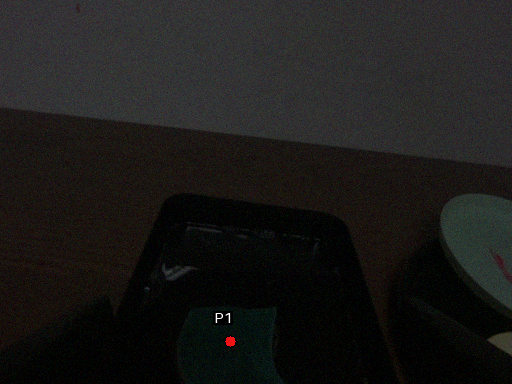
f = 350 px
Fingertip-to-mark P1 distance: 7.1in.
